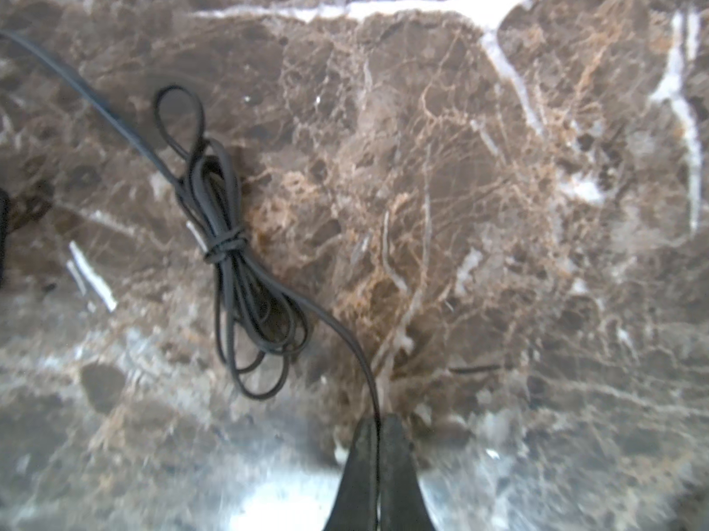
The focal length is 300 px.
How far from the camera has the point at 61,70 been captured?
113 millimetres

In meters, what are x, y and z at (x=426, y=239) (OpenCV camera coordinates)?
(0.025, -0.008, 0.100)

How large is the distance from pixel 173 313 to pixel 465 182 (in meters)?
0.11

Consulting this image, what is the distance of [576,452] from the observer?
0.309 feet

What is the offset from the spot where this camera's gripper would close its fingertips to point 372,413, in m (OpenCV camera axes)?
(-0.001, -0.003, 0.007)

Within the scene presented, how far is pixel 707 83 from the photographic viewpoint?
3.54 inches

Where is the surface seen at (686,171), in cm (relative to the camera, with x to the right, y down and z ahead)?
(11.2, -3.0, 9.1)

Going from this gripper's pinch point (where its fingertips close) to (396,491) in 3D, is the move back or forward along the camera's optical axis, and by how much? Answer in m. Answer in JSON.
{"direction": "back", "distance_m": 0.031}

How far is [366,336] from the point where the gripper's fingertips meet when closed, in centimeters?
2.8

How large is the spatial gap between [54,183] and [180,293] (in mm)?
57

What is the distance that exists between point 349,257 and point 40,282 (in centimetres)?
10.8

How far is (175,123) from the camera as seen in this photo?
0.357 feet

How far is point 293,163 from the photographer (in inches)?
4.11

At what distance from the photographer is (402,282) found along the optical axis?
0.10m

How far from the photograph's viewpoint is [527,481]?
3.77 inches

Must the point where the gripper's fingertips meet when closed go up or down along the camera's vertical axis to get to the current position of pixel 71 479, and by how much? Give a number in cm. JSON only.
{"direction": "down", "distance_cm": 1.9}

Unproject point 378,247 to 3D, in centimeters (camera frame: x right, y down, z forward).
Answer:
(0.9, -0.6, 10.1)

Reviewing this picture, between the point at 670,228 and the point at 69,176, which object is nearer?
the point at 670,228

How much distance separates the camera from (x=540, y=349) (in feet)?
0.31

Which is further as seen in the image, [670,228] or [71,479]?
[71,479]

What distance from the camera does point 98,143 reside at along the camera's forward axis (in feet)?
0.37

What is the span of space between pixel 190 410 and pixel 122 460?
2.9 centimetres

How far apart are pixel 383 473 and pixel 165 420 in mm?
81

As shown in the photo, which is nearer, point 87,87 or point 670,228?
point 670,228

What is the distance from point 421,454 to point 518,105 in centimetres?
11.6
